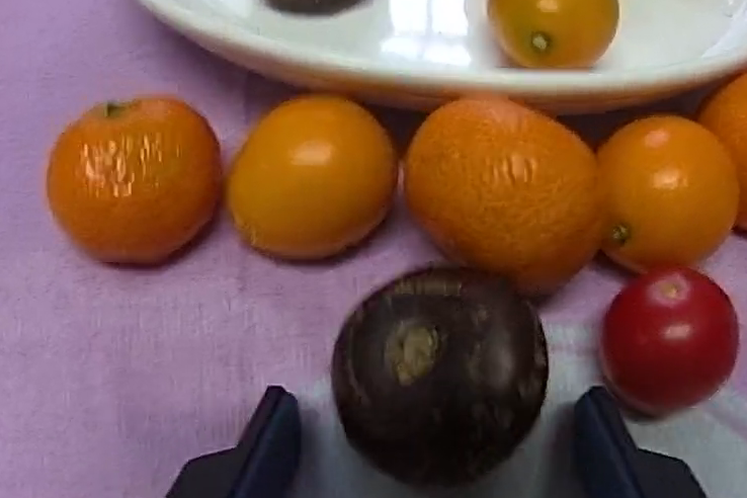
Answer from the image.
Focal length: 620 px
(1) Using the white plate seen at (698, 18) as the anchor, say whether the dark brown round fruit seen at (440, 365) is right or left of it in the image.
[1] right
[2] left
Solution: [2]
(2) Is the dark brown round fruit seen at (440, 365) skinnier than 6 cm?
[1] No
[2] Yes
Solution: [2]
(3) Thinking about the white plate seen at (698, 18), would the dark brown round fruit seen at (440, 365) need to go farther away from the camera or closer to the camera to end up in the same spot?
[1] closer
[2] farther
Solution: [2]
